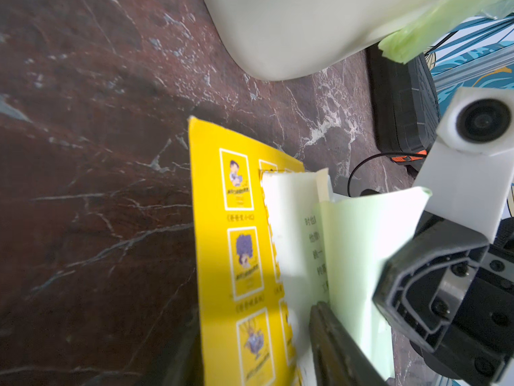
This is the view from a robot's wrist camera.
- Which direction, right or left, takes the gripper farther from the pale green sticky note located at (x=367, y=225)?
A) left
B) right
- A
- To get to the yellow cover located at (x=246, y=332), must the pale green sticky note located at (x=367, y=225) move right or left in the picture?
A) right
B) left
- B
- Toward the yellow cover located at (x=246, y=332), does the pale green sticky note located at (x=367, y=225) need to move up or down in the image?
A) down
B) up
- A
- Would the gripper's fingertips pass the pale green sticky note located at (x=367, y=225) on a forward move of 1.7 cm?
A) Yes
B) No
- A
